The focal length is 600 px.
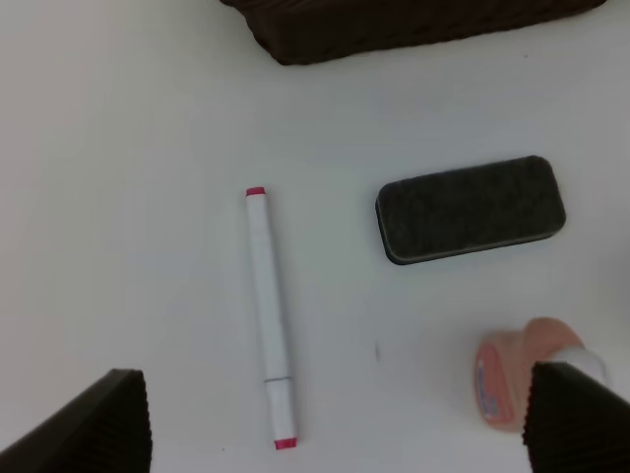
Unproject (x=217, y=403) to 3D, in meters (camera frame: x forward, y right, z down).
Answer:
(0.343, -0.059, 0.093)

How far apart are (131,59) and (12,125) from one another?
0.086 meters

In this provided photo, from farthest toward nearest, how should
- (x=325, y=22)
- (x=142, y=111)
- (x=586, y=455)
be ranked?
(x=142, y=111), (x=325, y=22), (x=586, y=455)

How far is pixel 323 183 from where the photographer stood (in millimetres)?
378

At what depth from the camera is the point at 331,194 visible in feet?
1.233

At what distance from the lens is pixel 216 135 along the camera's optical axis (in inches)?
15.16

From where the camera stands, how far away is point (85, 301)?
35.6 cm

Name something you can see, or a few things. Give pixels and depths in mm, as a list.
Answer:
- eraser (472, 209): 358 mm
- marker (268, 315): 342 mm

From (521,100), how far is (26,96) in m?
0.322

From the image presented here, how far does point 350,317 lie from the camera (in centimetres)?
35.6

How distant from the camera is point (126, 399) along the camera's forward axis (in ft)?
0.361

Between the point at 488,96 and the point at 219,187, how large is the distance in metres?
0.186

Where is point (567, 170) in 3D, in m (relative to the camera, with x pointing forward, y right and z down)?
(0.382, 0.157, -0.044)

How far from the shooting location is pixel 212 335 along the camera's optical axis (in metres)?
0.352

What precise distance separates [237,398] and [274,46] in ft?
0.700

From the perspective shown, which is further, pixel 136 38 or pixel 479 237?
pixel 136 38

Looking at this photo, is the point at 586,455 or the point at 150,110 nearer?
the point at 586,455

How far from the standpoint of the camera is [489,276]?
36.4 cm
